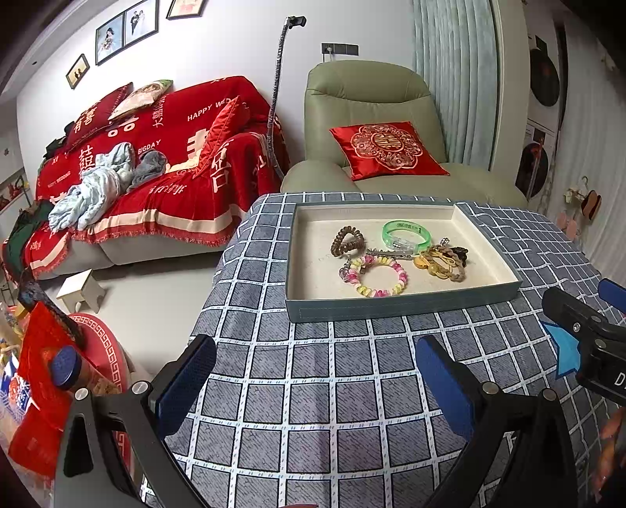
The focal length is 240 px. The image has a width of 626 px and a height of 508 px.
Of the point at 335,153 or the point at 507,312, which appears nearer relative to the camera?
the point at 507,312

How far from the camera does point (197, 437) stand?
148 millimetres

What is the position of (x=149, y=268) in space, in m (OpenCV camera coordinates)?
(-0.983, 0.005, 1.185)

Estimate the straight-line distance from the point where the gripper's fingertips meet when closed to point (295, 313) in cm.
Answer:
10.4

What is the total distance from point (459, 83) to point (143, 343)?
2026mm

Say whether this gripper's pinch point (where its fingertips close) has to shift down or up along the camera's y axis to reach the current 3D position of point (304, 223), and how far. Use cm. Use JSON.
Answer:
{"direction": "up", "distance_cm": 10.7}

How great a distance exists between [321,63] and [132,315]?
1.662 m

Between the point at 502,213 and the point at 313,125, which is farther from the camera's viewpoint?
the point at 313,125

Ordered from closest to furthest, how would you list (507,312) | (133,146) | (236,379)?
(236,379), (507,312), (133,146)

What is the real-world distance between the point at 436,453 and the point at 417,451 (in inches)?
0.66

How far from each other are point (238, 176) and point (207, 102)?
82.4cm

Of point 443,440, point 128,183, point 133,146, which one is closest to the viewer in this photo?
point 443,440

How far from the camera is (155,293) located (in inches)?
41.10

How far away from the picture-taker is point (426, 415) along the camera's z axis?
157 millimetres

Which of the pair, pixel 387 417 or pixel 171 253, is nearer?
pixel 387 417

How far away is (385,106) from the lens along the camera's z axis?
1027mm

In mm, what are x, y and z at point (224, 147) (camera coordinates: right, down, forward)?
(-327, -430, 743)

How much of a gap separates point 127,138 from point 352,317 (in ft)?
5.854

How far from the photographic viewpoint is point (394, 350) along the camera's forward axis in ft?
0.690

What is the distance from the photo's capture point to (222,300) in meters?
0.263

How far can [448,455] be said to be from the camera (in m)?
0.125

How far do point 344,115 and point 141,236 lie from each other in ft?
3.710

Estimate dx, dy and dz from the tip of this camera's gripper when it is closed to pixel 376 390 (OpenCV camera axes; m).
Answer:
(0.051, 0.070, 0.050)

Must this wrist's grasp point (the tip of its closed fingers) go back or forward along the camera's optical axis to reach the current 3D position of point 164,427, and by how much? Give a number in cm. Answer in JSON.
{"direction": "back", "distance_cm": 7.7}

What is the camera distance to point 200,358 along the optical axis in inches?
3.35

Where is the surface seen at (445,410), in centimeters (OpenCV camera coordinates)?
(4.7, 5.2, 6.8)

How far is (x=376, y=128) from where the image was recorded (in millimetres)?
924
